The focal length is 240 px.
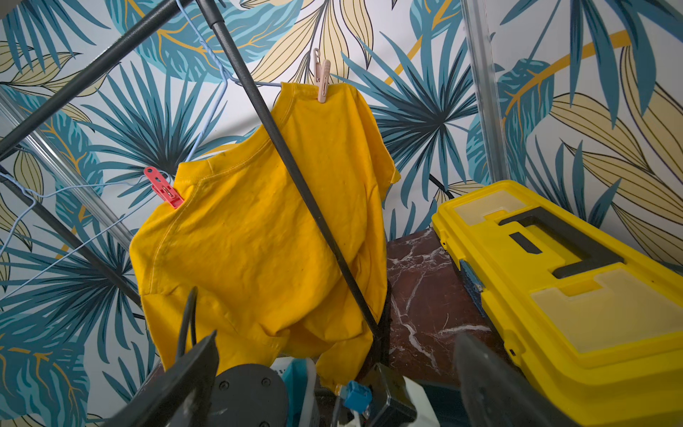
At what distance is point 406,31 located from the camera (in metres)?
0.558

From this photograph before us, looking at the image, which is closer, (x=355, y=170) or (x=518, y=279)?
(x=518, y=279)

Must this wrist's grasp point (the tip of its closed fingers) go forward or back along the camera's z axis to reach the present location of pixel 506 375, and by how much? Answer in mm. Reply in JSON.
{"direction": "back", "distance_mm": 24}

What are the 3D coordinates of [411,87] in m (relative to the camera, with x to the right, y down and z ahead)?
(0.191, -0.290, 0.606)

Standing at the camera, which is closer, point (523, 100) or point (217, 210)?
point (217, 210)

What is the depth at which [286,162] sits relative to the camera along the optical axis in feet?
1.125

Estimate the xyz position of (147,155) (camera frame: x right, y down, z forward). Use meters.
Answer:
(-0.584, -0.158, 0.743)

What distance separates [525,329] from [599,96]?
0.985 feet

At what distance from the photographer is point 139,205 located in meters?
0.818

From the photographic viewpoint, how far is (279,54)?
60.6 centimetres

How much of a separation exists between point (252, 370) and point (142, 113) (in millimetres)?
806

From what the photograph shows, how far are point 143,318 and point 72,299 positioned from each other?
21.0cm

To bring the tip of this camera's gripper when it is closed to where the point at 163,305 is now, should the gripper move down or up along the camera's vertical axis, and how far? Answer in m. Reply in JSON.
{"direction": "down", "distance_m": 0.039}

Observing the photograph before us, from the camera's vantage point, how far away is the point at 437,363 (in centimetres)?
42.8

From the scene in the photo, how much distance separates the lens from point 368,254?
50.2cm

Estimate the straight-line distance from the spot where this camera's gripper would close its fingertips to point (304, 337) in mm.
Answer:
348

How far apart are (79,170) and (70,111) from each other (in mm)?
177

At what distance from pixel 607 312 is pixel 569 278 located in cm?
4.5

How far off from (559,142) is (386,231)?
462mm

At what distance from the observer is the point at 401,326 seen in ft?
1.684

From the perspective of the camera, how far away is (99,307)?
0.745 metres

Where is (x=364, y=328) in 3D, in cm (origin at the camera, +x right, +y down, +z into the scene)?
(5.8, 22.3, 48.4)

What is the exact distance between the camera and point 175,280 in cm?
25.6

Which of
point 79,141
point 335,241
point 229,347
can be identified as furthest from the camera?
point 79,141

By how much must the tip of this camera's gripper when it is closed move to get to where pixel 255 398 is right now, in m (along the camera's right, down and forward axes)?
(-0.054, 0.067, 0.065)

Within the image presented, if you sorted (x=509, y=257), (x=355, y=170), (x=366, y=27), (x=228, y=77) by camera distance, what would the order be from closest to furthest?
(x=509, y=257) < (x=355, y=170) < (x=366, y=27) < (x=228, y=77)

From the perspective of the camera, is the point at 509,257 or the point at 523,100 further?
the point at 523,100
